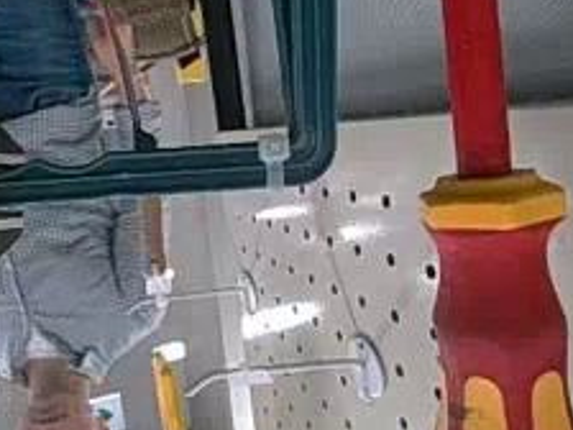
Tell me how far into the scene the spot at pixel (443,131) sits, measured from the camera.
23.0 cm
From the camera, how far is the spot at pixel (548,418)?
10.3 cm
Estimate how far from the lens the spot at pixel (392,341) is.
28.9 cm
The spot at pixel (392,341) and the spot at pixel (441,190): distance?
19.8 cm
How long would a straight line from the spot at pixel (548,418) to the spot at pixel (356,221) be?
20.0 cm
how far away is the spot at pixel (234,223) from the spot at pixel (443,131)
27.4 cm
